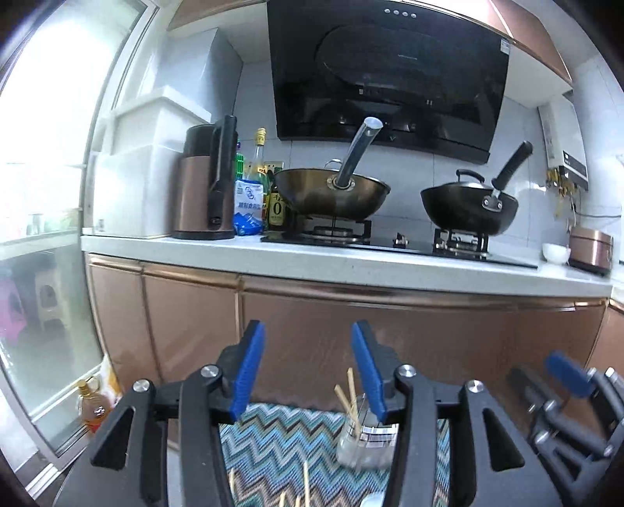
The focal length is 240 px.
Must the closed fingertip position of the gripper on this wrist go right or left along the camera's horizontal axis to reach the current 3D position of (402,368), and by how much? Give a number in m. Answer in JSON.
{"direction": "right", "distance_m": 0.035}

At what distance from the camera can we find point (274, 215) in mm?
868

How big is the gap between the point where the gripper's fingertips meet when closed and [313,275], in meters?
0.258

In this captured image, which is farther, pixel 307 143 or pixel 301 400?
pixel 307 143

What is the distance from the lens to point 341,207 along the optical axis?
0.591 meters

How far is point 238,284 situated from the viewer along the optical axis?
41.6cm

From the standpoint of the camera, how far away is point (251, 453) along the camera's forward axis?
12.28 inches

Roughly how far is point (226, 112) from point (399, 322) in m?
1.021

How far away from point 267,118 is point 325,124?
0.279 metres

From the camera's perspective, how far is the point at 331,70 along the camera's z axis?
0.536m

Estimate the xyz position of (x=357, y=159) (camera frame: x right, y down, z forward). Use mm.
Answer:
(89, -188, 405)

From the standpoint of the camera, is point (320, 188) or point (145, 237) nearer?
point (145, 237)

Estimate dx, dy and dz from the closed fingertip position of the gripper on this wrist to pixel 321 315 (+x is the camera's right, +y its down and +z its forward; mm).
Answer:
(22, 56, 275)

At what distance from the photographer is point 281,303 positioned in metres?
0.411

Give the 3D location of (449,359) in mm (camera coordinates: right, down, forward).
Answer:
(281, 195, 391)

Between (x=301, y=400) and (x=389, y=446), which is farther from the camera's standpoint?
(x=301, y=400)

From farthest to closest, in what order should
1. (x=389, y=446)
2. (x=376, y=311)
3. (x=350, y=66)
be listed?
(x=350, y=66) > (x=376, y=311) > (x=389, y=446)

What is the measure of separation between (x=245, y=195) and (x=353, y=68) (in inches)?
19.85

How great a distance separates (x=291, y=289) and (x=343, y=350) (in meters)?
0.147

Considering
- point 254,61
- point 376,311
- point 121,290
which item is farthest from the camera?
point 254,61

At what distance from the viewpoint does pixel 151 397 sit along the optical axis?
6.0 centimetres

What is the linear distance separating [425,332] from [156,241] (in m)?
0.554

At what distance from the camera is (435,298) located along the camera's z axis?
0.372 metres

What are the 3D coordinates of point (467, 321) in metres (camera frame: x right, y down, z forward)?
(0.300, 0.113, 0.372)

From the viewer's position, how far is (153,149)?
1.317ft

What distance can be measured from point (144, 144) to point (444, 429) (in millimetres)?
908

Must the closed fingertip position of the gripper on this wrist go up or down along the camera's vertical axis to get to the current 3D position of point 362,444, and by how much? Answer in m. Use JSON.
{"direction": "down", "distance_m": 0.233}
